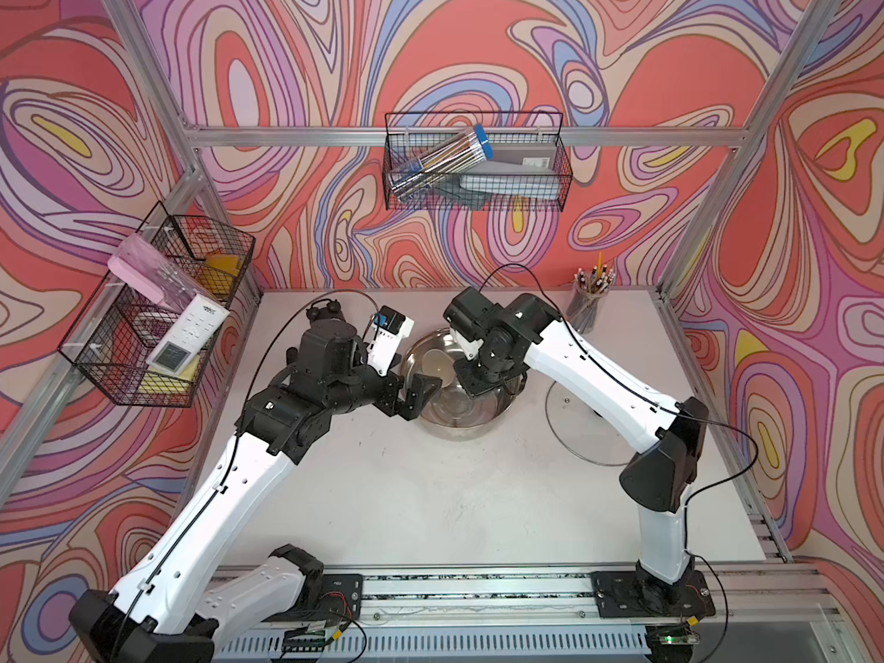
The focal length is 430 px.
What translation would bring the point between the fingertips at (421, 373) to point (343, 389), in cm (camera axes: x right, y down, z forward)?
-9.6, 0.7, -13.7
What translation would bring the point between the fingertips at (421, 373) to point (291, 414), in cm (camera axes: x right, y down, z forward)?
-13.5, 2.2, -22.2
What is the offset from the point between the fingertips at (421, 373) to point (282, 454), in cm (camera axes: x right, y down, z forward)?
-13.9, 6.2, -23.7
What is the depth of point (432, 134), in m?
0.893
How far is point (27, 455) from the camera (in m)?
0.546
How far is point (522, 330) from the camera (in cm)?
54.1
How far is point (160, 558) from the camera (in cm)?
39.7
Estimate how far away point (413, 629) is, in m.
0.723
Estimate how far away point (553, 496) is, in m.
0.868
